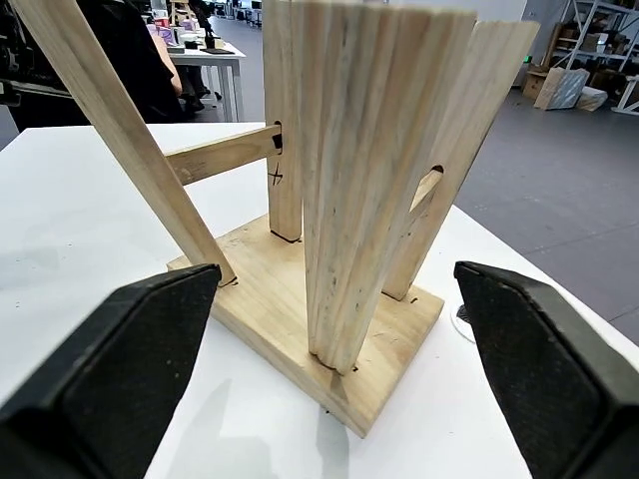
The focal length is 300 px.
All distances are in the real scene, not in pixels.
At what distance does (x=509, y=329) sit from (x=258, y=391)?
205 mm

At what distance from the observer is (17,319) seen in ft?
0.869

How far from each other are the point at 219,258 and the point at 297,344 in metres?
0.087

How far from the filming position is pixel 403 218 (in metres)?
0.114

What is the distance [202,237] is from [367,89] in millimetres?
166

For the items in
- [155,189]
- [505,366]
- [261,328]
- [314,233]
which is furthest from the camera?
[261,328]

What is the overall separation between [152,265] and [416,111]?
0.337m

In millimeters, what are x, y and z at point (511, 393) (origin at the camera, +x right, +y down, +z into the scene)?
(43, 33, 72)

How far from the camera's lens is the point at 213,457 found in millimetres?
196

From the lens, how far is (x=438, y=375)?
25.2 centimetres

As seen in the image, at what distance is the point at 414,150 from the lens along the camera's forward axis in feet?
0.296

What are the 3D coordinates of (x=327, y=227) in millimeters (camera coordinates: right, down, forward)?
(-1, -12, 128)

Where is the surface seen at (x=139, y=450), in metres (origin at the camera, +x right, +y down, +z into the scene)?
(-0.039, 0.041, 0.063)

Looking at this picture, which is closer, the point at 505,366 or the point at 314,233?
the point at 505,366

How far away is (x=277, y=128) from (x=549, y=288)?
9.46 inches

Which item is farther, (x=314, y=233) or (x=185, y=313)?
(x=314, y=233)

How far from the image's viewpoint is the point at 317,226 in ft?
0.431

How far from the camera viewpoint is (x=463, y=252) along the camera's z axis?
1.268 feet

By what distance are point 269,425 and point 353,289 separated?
13.2 centimetres

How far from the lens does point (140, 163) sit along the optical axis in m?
0.171

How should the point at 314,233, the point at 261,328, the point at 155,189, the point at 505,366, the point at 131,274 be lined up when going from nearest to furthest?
the point at 505,366 < the point at 314,233 < the point at 155,189 < the point at 261,328 < the point at 131,274

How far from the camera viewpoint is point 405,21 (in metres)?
0.066
